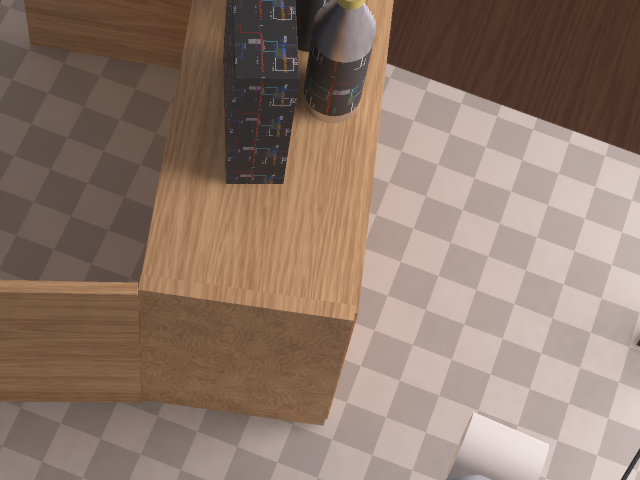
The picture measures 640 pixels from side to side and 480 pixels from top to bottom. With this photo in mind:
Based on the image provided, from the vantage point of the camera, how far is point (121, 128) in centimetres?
200.1

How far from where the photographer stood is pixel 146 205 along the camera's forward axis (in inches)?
76.94

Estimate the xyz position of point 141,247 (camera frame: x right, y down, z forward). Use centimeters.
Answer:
(-22.7, 1.0, 192.7)

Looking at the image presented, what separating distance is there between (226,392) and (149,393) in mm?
100

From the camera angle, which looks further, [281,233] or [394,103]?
[394,103]

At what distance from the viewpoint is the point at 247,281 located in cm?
156.3

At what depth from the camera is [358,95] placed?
162.8 cm

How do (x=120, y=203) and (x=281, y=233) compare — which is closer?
(x=281, y=233)

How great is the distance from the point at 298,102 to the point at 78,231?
1.355 feet

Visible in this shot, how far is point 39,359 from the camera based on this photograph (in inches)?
66.88

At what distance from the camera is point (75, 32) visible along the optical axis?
2000mm

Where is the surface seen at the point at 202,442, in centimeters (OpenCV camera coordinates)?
(-14.1, 24.3, 182.1)

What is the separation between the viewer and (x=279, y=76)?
1.428m

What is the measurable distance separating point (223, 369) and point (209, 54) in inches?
13.95

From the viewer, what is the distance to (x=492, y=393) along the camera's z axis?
188.4 cm

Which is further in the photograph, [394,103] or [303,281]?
[394,103]

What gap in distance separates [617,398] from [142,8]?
776mm
